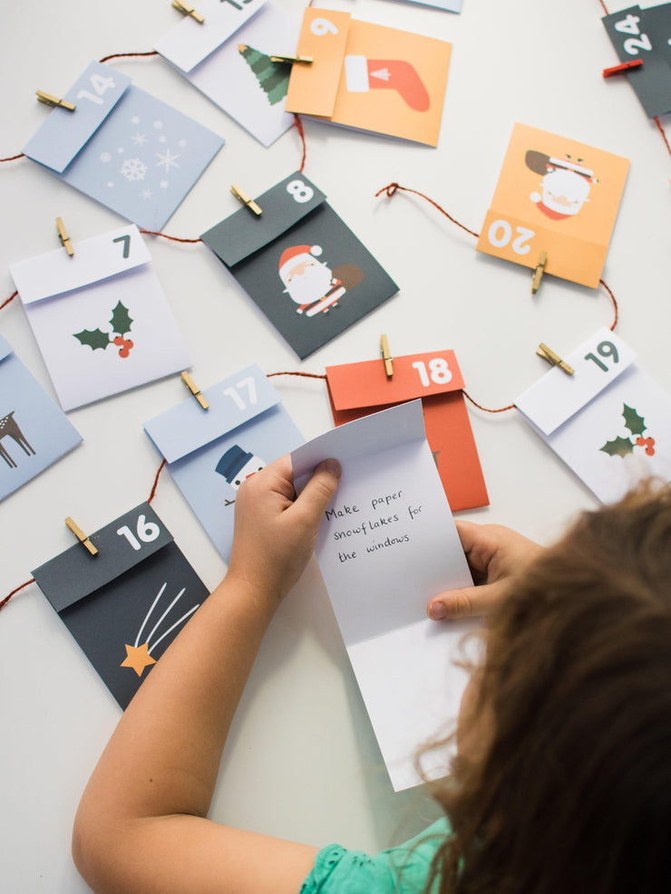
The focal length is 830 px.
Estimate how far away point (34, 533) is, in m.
0.553
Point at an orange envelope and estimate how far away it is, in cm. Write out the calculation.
Location: (555, 206)
Endpoints: (551, 273), (559, 137)
Apparent size = sqrt((559 - 551)^2 + (273 - 137)^2) = 136 px
Actual size ≈ 10.2 cm
Depth = focal length * actual size / apparent size = 830 * 10.2 / 136 = 62.2 cm
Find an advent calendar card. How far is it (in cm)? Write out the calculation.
Location: (392, 577)
Endpoints: (370, 417), (416, 783)
Apparent size = sqrt((416 - 370)^2 + (783 - 417)^2) = 369 px
Actual size ≈ 24.2 cm
Depth = focal length * actual size / apparent size = 830 * 24.2 / 369 = 54.4 cm
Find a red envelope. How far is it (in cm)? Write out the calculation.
Location: (435, 405)
Endpoints: (345, 363), (488, 497)
Apparent size = sqrt((488 - 345)^2 + (497 - 363)^2) = 196 px
Actual size ≈ 13.8 cm
Depth = focal length * actual size / apparent size = 830 * 13.8 / 196 = 58.4 cm
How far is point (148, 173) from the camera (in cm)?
59.5
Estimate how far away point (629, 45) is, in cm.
65.2
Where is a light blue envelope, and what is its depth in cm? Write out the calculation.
Location: (123, 148)
Endpoints: (51, 115), (196, 178)
Apparent size = sqrt((196 - 51)^2 + (178 - 115)^2) = 158 px
Actual size ≈ 11.3 cm
Depth = focal length * actual size / apparent size = 830 * 11.3 / 158 = 59.4 cm
